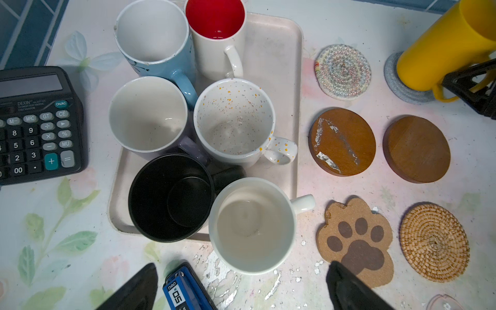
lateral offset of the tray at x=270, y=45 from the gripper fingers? About 6.0 cm right, I think.
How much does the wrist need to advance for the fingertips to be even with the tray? About 32.9 cm along the axis.
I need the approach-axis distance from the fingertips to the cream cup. I'd say 12.9 cm.
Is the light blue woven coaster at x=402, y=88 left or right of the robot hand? From what I can see, right.
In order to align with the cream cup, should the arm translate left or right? Right, no doubt.
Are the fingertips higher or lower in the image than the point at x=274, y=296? The fingertips are higher in the image.
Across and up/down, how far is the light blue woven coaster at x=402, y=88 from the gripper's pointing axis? The gripper should go 30.2 cm right and 6.7 cm up.
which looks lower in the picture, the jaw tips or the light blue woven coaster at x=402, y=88 The jaw tips are lower in the picture.
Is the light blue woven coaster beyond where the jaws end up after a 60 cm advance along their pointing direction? no
